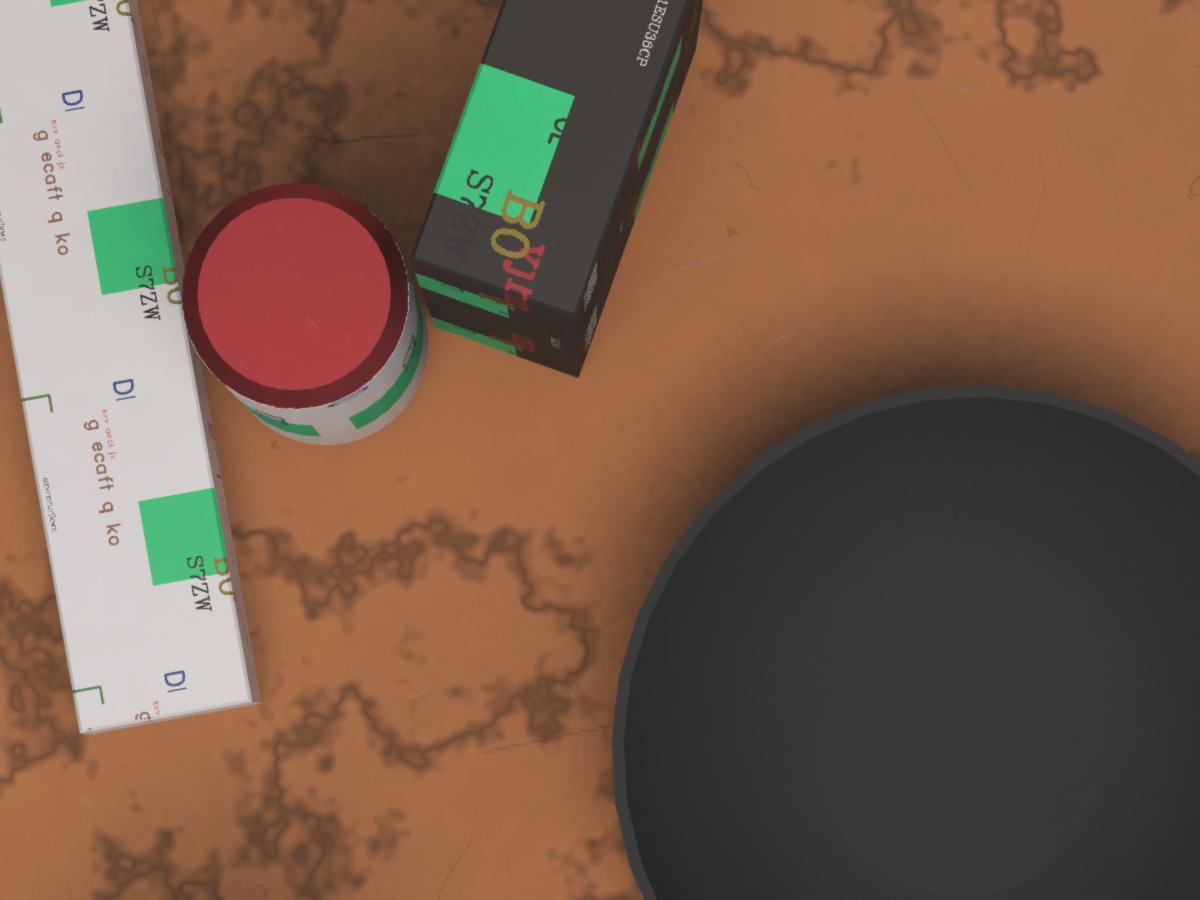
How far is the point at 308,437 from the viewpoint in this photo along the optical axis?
1170mm

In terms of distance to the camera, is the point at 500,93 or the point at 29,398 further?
the point at 29,398

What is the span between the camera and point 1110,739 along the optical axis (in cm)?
119.1

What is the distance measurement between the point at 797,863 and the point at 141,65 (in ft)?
0.87

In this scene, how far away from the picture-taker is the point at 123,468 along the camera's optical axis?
116.5 centimetres

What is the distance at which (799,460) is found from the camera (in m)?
1.15

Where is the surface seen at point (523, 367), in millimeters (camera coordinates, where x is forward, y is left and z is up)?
(1202, 20, 22)

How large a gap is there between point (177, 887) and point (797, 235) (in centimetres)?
23.5

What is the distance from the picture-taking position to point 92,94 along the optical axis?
1172 mm

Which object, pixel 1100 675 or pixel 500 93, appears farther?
pixel 1100 675

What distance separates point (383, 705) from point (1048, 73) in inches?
9.47

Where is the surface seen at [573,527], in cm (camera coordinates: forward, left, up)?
(119.9, 0.7, -2.0)

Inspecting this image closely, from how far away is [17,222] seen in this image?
116.9 cm

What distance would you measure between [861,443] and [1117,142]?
11.7cm

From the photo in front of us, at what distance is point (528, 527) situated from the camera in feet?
3.94

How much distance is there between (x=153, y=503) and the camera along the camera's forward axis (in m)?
1.17

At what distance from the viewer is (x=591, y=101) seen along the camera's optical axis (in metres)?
1.04

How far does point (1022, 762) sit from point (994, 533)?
0.197ft

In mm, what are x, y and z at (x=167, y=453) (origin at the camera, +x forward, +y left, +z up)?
(1166, 110, -1)

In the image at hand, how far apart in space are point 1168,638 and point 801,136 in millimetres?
162
